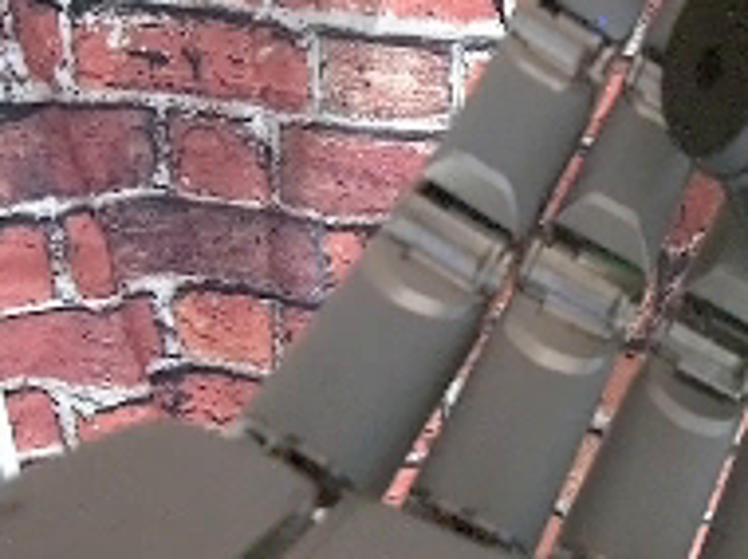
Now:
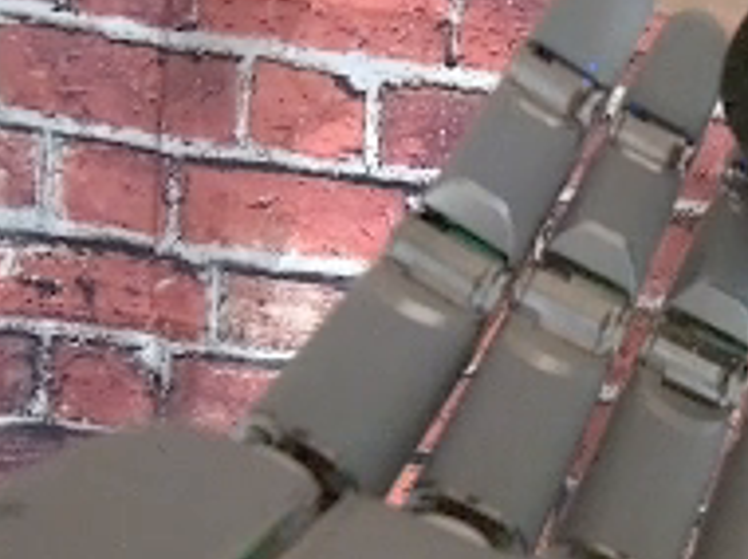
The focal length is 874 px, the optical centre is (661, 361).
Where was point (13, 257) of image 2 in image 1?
[121, 28]
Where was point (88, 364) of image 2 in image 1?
[202, 136]
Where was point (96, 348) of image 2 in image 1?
[208, 120]
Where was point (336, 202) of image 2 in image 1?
out of view
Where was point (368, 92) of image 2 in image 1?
out of view
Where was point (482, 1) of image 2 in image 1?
out of view
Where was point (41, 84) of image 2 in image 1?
out of view
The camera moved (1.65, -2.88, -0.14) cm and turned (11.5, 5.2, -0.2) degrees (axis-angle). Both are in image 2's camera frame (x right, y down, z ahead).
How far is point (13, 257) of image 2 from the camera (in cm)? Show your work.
In image 1: (121, 28)
Lens distortion: small, but non-square pixels can throw off triangulation
Estimated depth ~ 63.7 cm
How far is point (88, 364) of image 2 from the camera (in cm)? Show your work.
In image 1: (202, 136)
Lens distortion: small, but non-square pixels can throw off triangulation
Estimated depth ~ 66.3 cm
